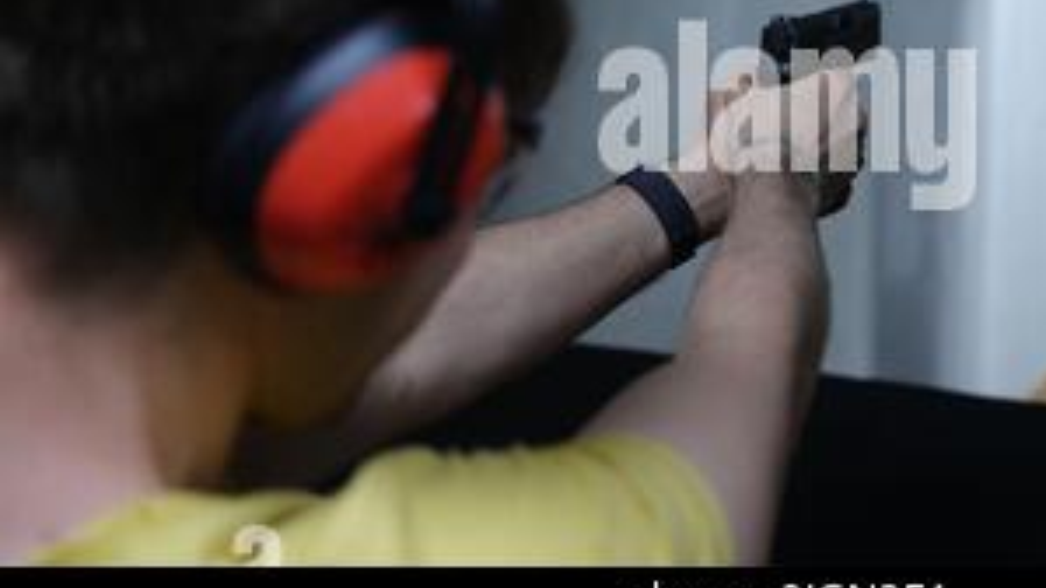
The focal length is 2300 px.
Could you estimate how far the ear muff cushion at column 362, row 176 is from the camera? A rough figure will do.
around 83 cm

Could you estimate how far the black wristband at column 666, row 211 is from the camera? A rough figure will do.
around 130 cm

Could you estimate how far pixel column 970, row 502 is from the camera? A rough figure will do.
around 127 cm

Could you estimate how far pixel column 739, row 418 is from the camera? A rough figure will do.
around 97 cm

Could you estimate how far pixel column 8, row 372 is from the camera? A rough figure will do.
around 91 cm

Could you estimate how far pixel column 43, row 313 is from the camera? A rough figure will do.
around 90 cm

